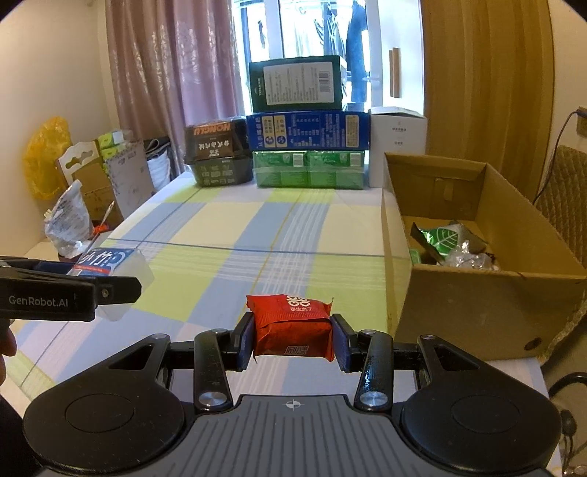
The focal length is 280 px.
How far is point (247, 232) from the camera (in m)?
0.499
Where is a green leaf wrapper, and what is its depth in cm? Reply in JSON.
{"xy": [445, 235], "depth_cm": 33.5}
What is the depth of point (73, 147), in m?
1.091
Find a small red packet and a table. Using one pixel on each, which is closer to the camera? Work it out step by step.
Small red packet: at (291, 323), depth ≈ 12.4 cm
Table: at (228, 235), depth ≈ 50.1 cm
Compare the depths: 12.4 < 50.1
Closer: small red packet
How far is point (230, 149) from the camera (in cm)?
62.4
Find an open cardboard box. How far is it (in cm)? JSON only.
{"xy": [455, 304], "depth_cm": 19.9}
